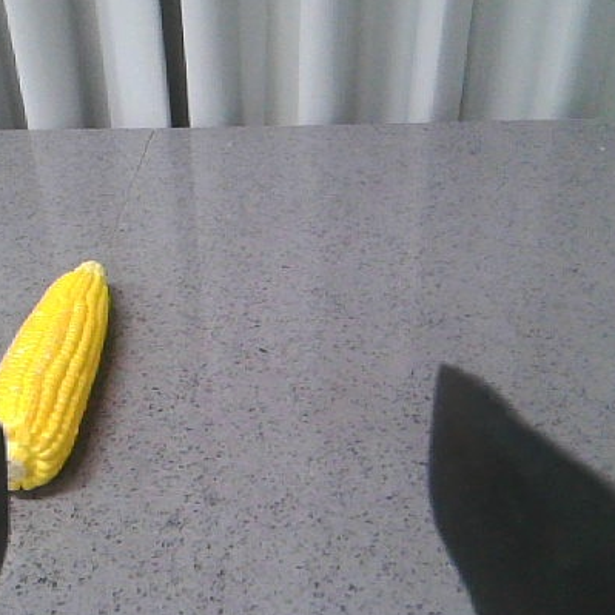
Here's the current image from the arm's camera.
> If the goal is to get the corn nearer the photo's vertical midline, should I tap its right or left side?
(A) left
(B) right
(A)
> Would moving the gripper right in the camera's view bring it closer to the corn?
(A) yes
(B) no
(B)
